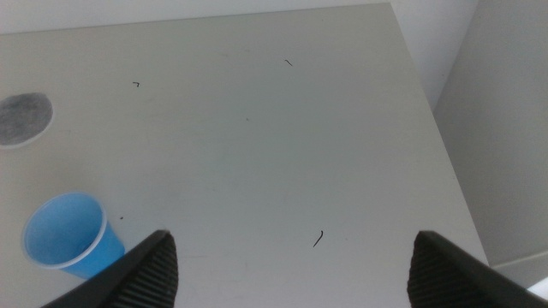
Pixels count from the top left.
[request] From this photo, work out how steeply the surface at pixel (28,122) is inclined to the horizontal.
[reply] 2 degrees
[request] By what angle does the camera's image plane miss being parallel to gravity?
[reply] 56 degrees
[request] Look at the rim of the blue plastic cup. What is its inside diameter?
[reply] 0.065 m
